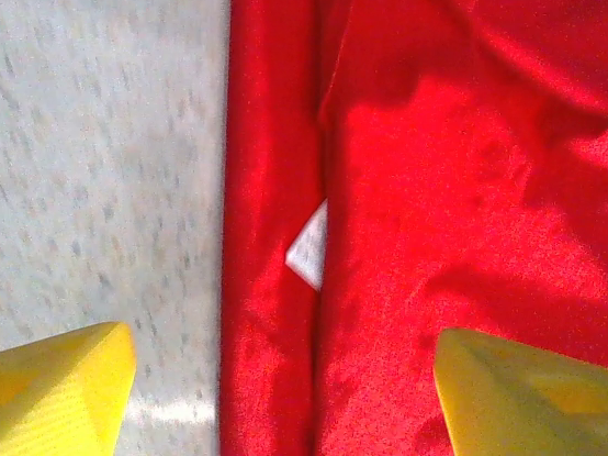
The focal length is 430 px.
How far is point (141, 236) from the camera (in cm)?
17.1
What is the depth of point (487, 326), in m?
0.21
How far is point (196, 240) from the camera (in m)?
0.18
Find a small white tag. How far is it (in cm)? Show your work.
Location: (308, 247)
Edges: (293, 243), (325, 245)
Size in the image = √((325 − 293)² + (245 − 243)²) = 32 px
Physical size ≈ 1.5 cm
Depth = focal length × physical size / size in the image = 430 × 1.5 / 32 = 20.2 cm
